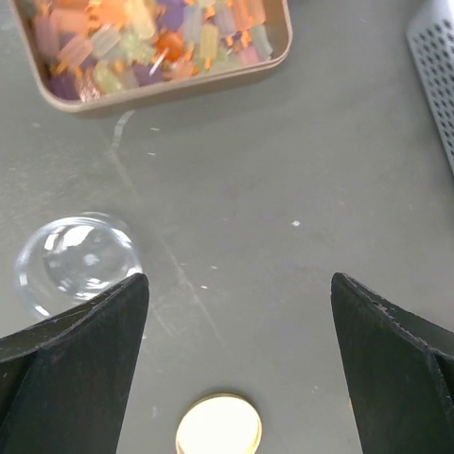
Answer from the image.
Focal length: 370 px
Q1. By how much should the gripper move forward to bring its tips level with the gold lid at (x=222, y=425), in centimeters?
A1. ~0.8 centimeters

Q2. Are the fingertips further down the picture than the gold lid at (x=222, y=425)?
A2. no

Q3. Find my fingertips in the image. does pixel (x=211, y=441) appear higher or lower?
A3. lower

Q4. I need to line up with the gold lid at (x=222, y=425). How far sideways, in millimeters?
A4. 23 millimeters left

